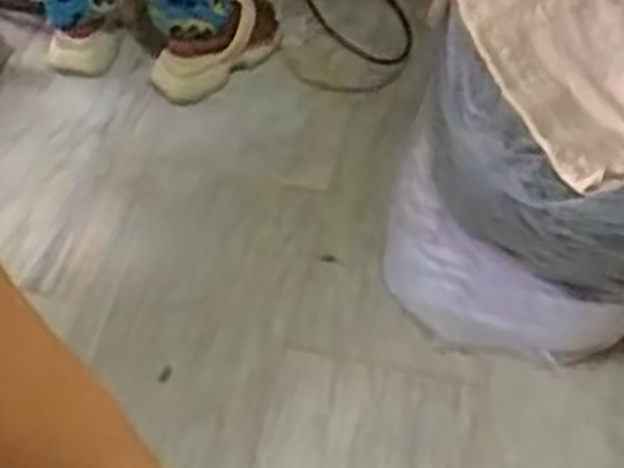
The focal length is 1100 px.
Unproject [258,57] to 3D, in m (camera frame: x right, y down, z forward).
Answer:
(-0.095, -0.315, 1.959)

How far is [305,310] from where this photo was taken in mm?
1701

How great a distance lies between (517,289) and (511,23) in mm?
365

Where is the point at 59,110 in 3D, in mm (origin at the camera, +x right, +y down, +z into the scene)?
(-432, -211, 1901)

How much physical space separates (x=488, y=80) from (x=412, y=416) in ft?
1.588

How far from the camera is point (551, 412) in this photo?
5.108 feet

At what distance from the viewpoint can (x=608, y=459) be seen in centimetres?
151.5

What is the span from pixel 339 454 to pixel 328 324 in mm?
244

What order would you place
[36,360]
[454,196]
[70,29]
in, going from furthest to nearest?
[70,29] → [454,196] → [36,360]

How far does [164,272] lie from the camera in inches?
71.10

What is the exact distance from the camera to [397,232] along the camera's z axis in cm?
167.8

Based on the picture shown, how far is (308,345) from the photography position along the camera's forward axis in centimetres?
166.0

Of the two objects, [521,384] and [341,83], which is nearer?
[521,384]

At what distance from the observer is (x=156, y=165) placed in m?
1.876

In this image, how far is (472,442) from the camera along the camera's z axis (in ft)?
5.031

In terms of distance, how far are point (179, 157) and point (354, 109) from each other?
1.037ft

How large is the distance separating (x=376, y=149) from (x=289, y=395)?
43.8 cm

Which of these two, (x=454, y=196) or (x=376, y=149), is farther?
(x=376, y=149)

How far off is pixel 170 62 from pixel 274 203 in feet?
1.089

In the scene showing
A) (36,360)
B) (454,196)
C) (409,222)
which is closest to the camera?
(36,360)

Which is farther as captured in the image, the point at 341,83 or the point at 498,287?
the point at 341,83

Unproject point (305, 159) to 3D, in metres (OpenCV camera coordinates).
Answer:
(-0.011, -0.123, 1.821)

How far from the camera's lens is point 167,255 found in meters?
1.821
